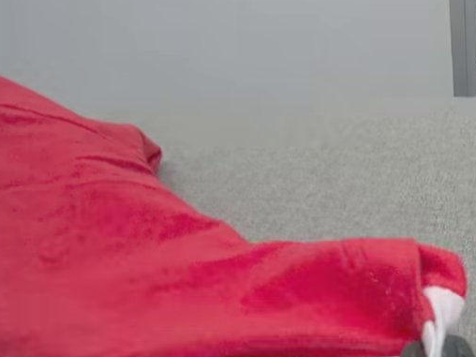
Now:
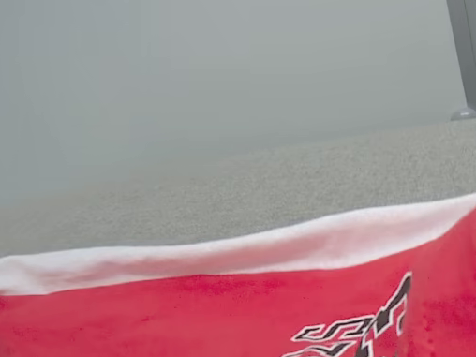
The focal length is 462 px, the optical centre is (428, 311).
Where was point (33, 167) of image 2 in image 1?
hidden
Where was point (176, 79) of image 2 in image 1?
[186, 38]
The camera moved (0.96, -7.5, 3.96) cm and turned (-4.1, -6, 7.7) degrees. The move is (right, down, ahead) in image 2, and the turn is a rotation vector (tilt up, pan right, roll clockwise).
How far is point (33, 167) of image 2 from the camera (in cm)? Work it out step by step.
Same point in image 1: hidden, so can't triangulate
Depth by eye: about 72.6 cm
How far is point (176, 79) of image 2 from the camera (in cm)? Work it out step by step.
Same point in image 1: (186, 38)
Lens distortion: too large to triangulate
Depth by eye: about 58.7 cm
